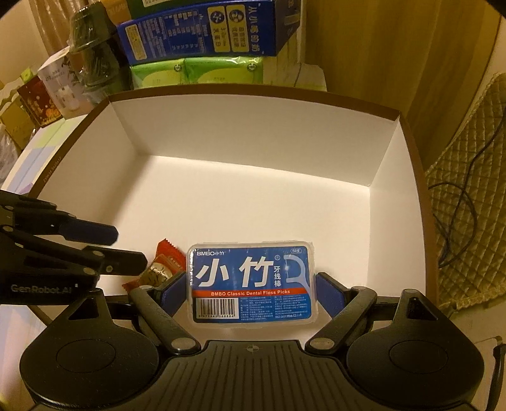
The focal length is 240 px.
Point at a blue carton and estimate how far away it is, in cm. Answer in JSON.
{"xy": [259, 27], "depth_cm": 23.6}
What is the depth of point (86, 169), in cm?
23.2
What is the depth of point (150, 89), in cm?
22.2
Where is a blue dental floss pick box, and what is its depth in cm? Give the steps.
Pixel: (250, 284)
Edges: (188, 285), (312, 282)
Span in the image = √((312 − 188)² + (285 − 282)²) = 124 px
True span ≈ 7.0 cm
Distance from the camera = focal length × true span ÷ span in the image = 240 × 7.0 ÷ 124 = 13.5 cm
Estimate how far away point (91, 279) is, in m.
0.095
